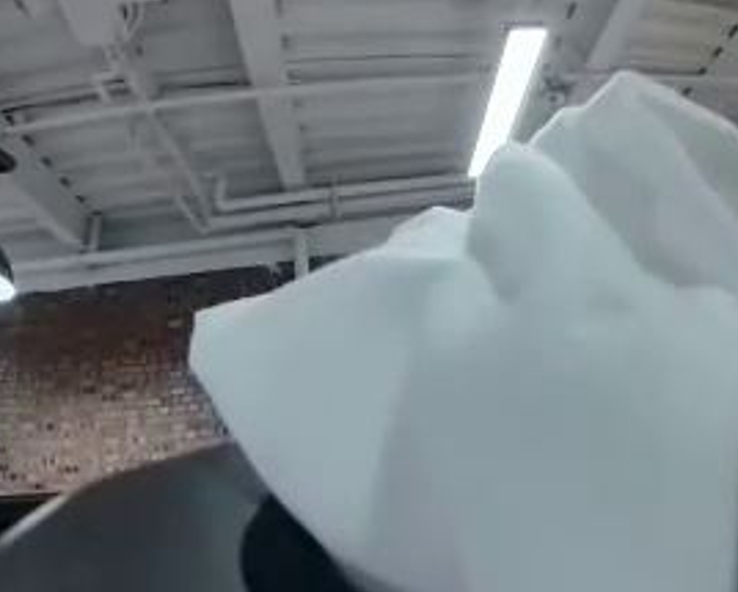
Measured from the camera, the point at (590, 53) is 185.2 centimetres away.
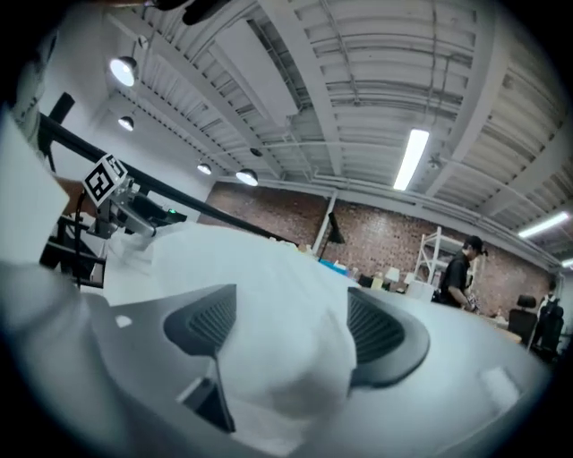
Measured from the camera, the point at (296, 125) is 219.7 centimetres away.
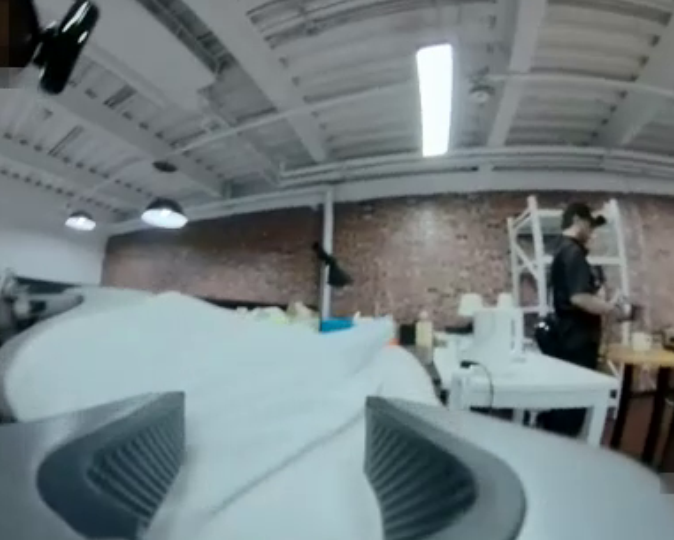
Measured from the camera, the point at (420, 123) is 275.8 centimetres away.
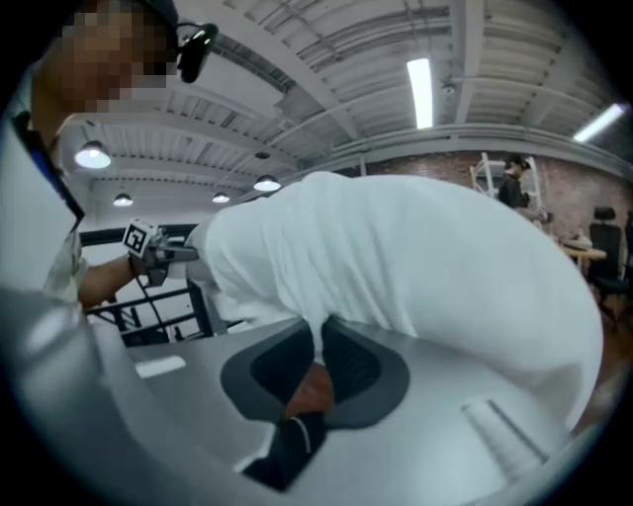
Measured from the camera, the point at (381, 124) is 226.6 centimetres away.
